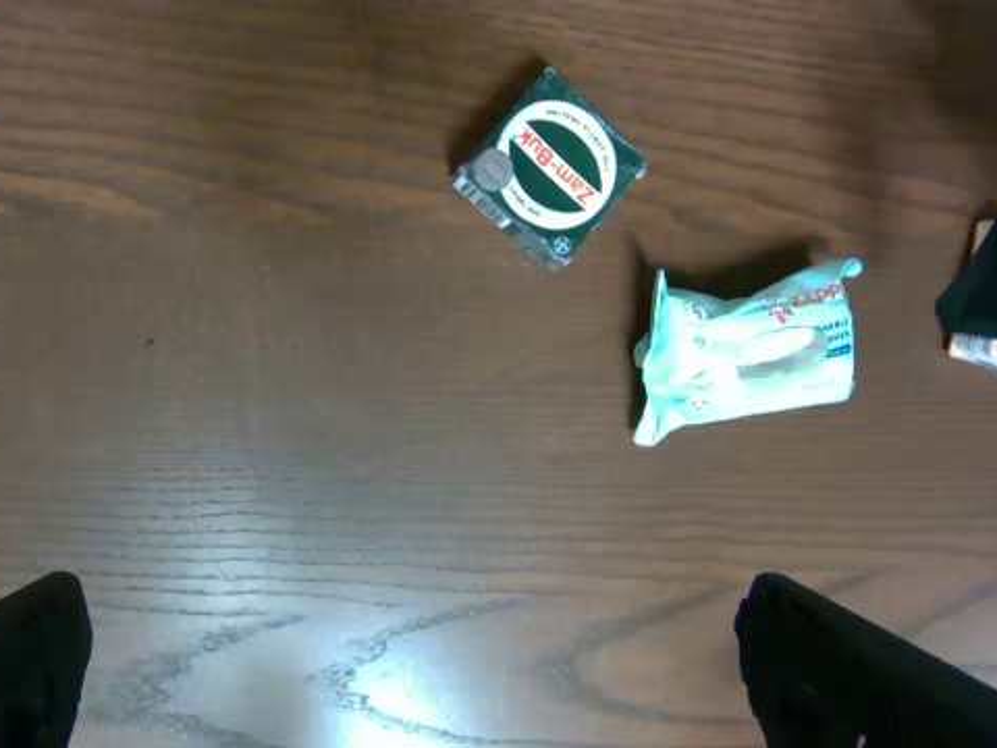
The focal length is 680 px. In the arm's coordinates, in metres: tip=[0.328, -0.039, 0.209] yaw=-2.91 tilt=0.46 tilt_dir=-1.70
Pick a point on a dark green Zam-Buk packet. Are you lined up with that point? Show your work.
Dark green Zam-Buk packet: at (553, 167)
Spot straight below the gripper: (321, 435)
Error right in the image: about 0.098 m
Error up in the image: about 0.121 m
Image right, in the arm's axes = (cos(yaw), sin(yaw)) = (cos(-2.91), sin(-2.91)) = (-0.973, -0.230)
Image up, in the arm's axes = (-sin(yaw), cos(yaw)) = (0.230, -0.973)
Move = error right * image right + error up * image up = 0.098 * (-0.973, -0.230) + 0.121 * (0.230, -0.973) = (-0.068, -0.140) m
Goal = tip + move = (0.328, -0.039) + (-0.068, -0.140) = (0.260, -0.179) m
Distance to move = sqrt((-0.068)^2 + (-0.140)^2) = 0.156 m
Lined up (within 0.02 m)? 0.156 >= 0.02, so no
